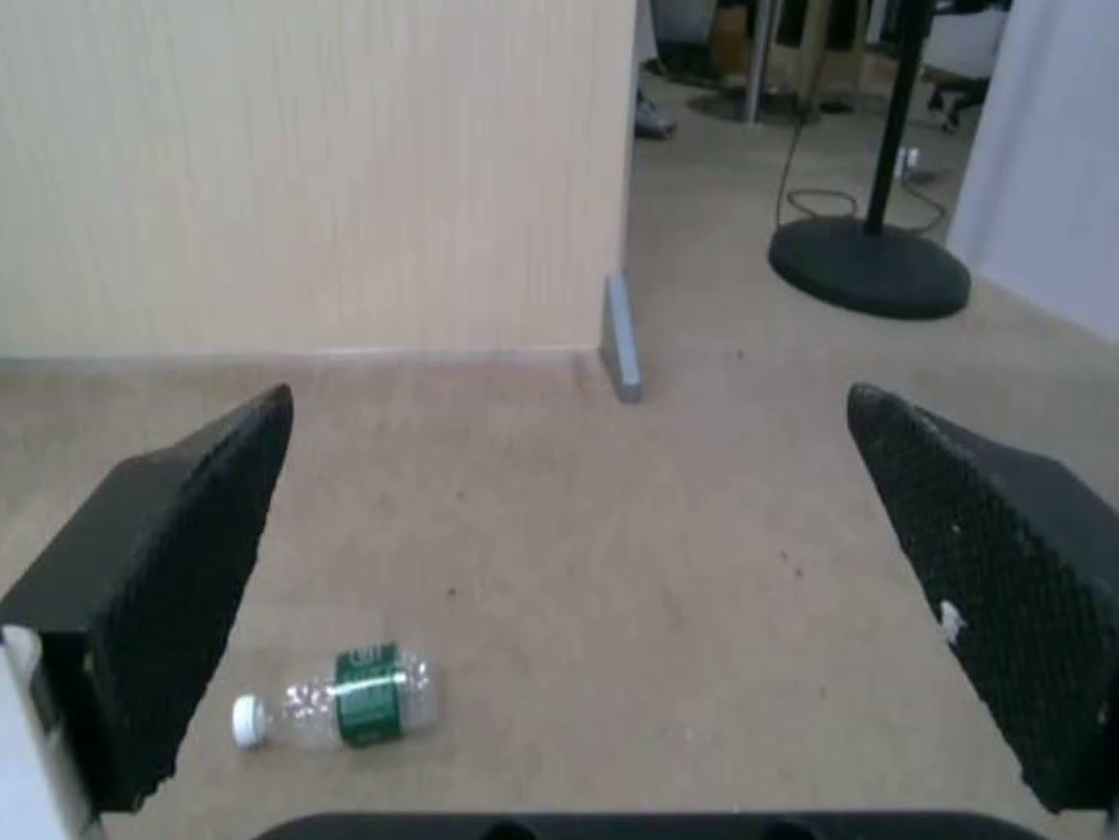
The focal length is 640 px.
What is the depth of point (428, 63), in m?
0.881
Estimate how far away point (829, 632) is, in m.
0.651
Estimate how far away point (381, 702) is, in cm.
54.3
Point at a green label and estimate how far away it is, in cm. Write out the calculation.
Pixel: (367, 695)
Edges: (335, 696), (396, 693)
Size in the image = √((396 − 335)² + (696 − 693)²) = 61 px
Physical size ≈ 5.3 cm
Depth = focal length × physical size / size in the image = 640 × 5.3 / 61 = 55.6 cm
